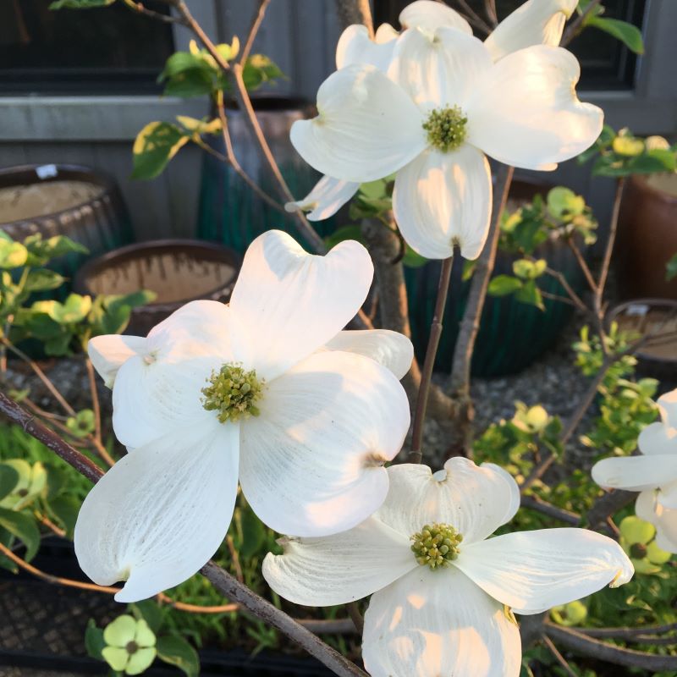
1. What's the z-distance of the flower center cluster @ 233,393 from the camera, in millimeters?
247 millimeters.
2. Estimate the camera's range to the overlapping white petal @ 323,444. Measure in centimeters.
24.2 centimeters.
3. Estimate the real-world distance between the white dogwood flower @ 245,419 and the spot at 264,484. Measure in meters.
0.017 meters.
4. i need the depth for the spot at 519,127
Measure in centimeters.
28.4 centimeters.
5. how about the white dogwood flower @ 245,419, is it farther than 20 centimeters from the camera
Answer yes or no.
Yes.
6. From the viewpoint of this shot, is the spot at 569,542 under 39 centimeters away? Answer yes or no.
Yes.
